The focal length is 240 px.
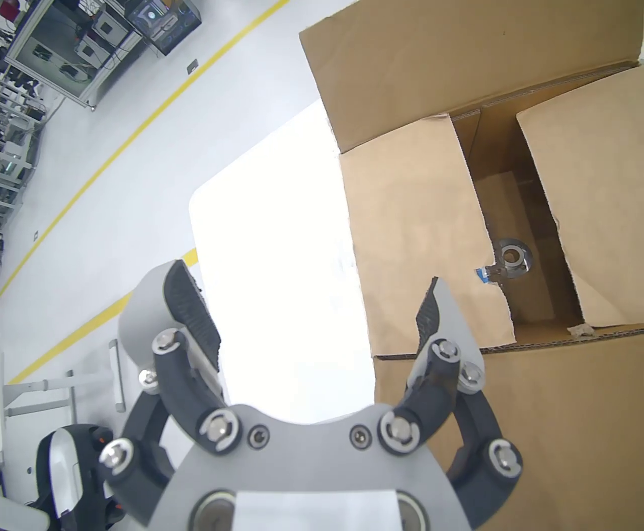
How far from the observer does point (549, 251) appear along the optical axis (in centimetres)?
30.6

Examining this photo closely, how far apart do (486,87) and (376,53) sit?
0.122m

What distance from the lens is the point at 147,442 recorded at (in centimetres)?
6.9

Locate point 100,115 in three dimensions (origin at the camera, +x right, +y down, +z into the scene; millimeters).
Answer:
(-2261, -1623, 2374)

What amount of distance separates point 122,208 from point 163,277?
235.5cm

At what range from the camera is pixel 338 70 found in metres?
0.231

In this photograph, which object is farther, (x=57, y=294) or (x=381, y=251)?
(x=57, y=294)

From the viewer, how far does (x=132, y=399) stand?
4.778 feet

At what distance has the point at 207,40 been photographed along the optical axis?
1803 millimetres

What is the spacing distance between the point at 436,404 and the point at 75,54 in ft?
12.580

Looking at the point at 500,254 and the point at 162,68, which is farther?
the point at 162,68

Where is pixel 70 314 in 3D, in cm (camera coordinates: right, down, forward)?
(-208.3, 40.1, 193.9)

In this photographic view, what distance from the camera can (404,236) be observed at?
23.6cm

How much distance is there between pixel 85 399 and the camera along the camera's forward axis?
5.437 ft

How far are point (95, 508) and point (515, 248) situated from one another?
2140mm

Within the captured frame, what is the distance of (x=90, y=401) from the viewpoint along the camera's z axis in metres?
1.622

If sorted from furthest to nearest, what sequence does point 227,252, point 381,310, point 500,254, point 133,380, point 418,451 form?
point 133,380, point 227,252, point 500,254, point 381,310, point 418,451

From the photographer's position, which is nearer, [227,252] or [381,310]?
[381,310]

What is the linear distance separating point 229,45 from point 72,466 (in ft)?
9.481

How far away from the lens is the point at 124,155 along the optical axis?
2.003 metres

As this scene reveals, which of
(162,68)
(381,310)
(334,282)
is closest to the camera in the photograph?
(381,310)

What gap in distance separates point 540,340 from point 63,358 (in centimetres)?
295.2

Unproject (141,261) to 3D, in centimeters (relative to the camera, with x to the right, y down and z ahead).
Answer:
(-120.1, -4.3, 164.6)
